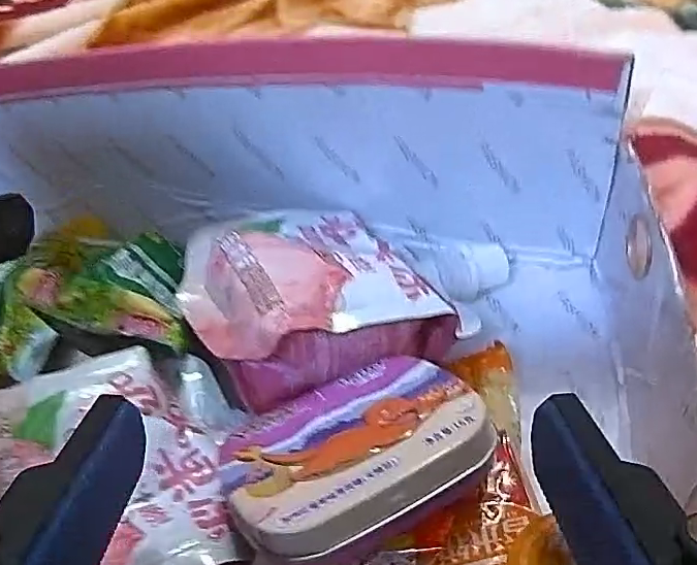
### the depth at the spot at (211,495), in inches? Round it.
The distance between the lens and the spot at (211,495) is 6 inches.

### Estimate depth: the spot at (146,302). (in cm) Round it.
Looking through the camera, the spot at (146,302) is about 19 centimetres away.

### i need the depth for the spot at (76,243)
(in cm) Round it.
The spot at (76,243) has a depth from the camera of 23 centimetres.

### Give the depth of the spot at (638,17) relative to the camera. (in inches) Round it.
Looking through the camera, the spot at (638,17) is about 18 inches away.

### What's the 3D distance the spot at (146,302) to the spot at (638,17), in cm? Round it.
The actual distance between the spot at (146,302) and the spot at (638,17) is close to 46 centimetres.

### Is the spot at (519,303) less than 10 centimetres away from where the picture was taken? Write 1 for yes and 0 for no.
0

